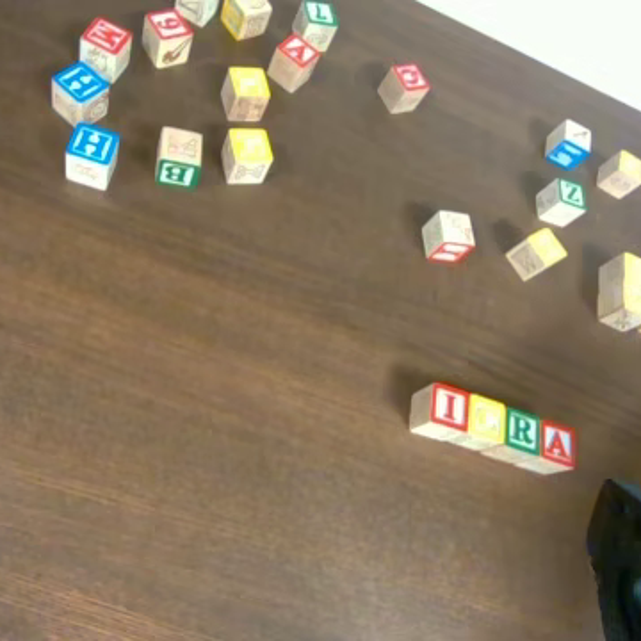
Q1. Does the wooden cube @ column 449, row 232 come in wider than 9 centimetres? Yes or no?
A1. no

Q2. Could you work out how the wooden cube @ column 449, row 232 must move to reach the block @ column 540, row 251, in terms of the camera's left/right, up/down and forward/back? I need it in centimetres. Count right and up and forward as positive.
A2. 8.7, -1.3, 2.6

